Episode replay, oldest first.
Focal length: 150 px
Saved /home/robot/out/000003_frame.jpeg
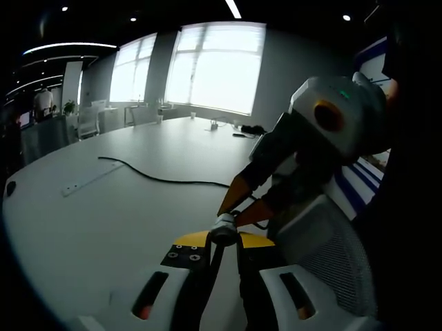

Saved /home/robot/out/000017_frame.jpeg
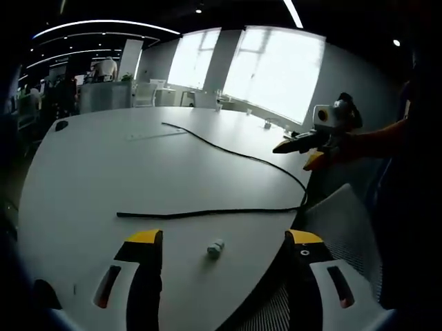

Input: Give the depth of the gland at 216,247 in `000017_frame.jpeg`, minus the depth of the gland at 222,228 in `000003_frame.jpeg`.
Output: 112 millimetres
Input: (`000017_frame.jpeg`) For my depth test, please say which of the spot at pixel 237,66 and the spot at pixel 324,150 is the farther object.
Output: The spot at pixel 237,66
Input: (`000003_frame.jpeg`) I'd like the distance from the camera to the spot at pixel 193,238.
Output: Roughly 96 millimetres
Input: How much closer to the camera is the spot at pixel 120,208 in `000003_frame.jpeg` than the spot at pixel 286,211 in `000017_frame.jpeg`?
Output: 62 millimetres
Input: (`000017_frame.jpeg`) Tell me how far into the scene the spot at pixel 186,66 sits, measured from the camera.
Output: Roughly 3689 millimetres
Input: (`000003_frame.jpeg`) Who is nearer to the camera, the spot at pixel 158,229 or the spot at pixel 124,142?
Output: The spot at pixel 158,229
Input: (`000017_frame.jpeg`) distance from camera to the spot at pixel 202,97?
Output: Roughly 1555 millimetres
